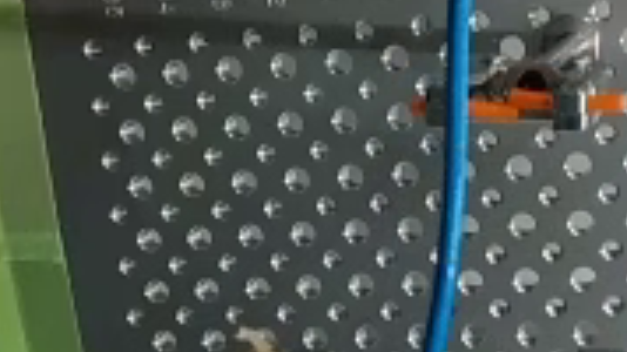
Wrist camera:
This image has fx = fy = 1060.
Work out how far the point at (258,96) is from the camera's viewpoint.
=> I'd say 15.0 inches.
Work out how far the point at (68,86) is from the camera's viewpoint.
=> I'd say 15.7 inches.
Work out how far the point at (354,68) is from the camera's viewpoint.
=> I'd say 14.5 inches.
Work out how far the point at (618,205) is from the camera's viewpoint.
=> I'd say 13.8 inches.
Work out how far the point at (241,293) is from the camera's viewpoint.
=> I'd say 15.6 inches.
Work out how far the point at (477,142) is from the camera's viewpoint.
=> I'd say 14.2 inches.
